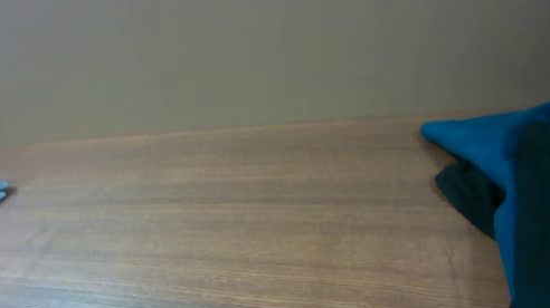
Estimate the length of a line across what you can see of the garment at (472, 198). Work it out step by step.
Real size ≈ 4.2 cm
Edge pixels: (460, 212), (489, 179)
Apparent size = sqrt((489 - 460)^2 + (212 - 179)^2) = 44 px
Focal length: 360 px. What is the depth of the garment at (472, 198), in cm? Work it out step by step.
Distance from the camera = focal length * real size / apparent size = 360 * 4.2 / 44 = 34.4 cm
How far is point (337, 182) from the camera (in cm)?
44.8
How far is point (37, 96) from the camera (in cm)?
70.8
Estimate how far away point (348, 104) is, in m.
0.572
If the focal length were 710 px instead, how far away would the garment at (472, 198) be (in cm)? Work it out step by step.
Distance from the camera = focal length * real size / apparent size = 710 * 4.2 / 44 = 67.8 cm
